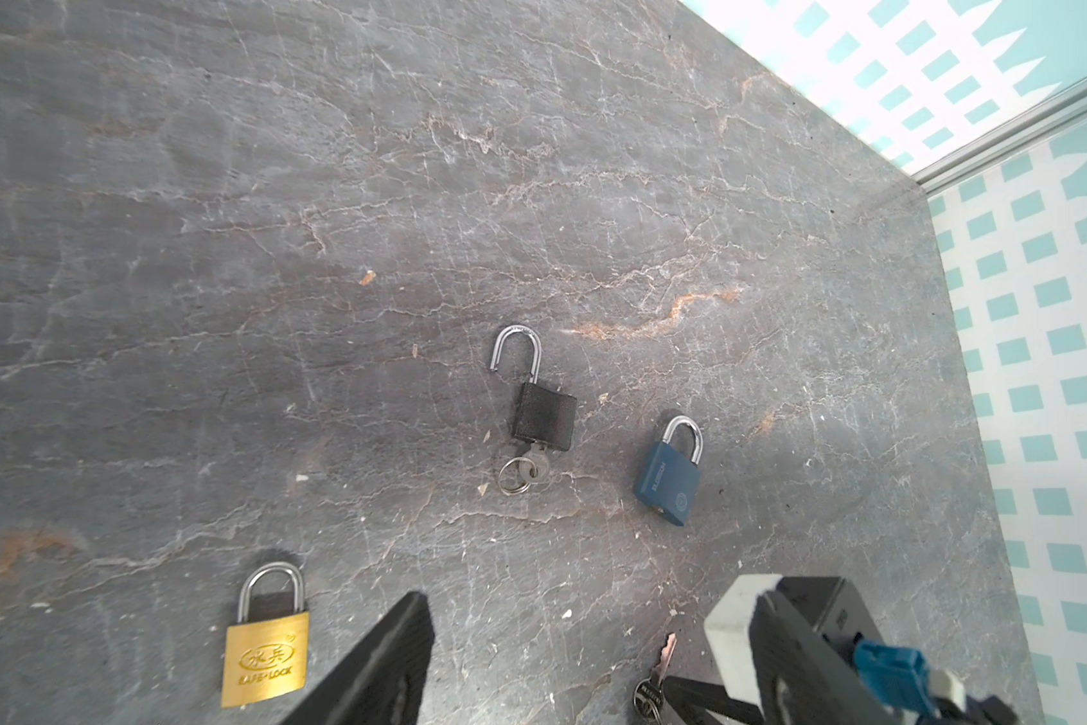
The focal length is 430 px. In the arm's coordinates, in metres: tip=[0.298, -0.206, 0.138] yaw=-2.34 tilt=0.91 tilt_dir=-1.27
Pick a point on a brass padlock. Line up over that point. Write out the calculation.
Brass padlock: at (265, 657)
Where the gripper would land: (439, 565)
Error right in the image ≈ -0.061 m
Error up in the image ≈ -0.025 m
Image right, in the arm's axes = (cos(yaw), sin(yaw)) = (cos(-2.34), sin(-2.34)) = (-0.696, -0.718)
Image up, in the arm's axes = (-sin(yaw), cos(yaw)) = (0.718, -0.696)
Move = error right × image right + error up × image up = -0.061 × (-0.696, -0.718) + (-0.025) × (0.718, -0.696) = (0.025, 0.061) m
Target = tip + move = (0.298, -0.206) + (0.025, 0.061) = (0.323, -0.145) m
Length of the move = √(0.025² + 0.061²) = 0.066 m
Lined up to begin with (within 0.02 m)? 0.066 ≥ 0.02, so no
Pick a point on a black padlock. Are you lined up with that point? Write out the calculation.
Black padlock: at (543, 416)
Where the gripper would land: (439, 565)
Error right in the image ≈ 0.045 m
Error up in the image ≈ 0.067 m
Image right, in the arm's axes = (cos(yaw), sin(yaw)) = (cos(-2.34), sin(-2.34)) = (-0.696, -0.718)
Image up, in the arm's axes = (-sin(yaw), cos(yaw)) = (0.718, -0.696)
Move = error right × image right + error up × image up = 0.045 × (-0.696, -0.718) + 0.067 × (0.718, -0.696) = (0.017, -0.079) m
Target = tip + move = (0.298, -0.206) + (0.017, -0.079) = (0.315, -0.285) m
Length of the move = √(0.017² + (-0.079)²) = 0.081 m
Lined up (within 0.02 m)? 0.081 ≥ 0.02, so no
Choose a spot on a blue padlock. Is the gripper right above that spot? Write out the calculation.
Blue padlock: at (668, 479)
Where the gripper would land: (439, 565)
Error right in the image ≈ 0.127 m
Error up in the image ≈ 0.040 m
Image right, in the arm's axes = (cos(yaw), sin(yaw)) = (cos(-2.34), sin(-2.34)) = (-0.696, -0.718)
Image up, in the arm's axes = (-sin(yaw), cos(yaw)) = (0.718, -0.696)
Move = error right × image right + error up × image up = 0.127 × (-0.696, -0.718) + 0.040 × (0.718, -0.696) = (-0.060, -0.119) m
Target = tip + move = (0.298, -0.206) + (-0.060, -0.119) = (0.238, -0.325) m
Length of the move = √((-0.060)² + (-0.119)²) = 0.133 m
Lined up (within 0.02 m)? 0.133 ≥ 0.02, so no
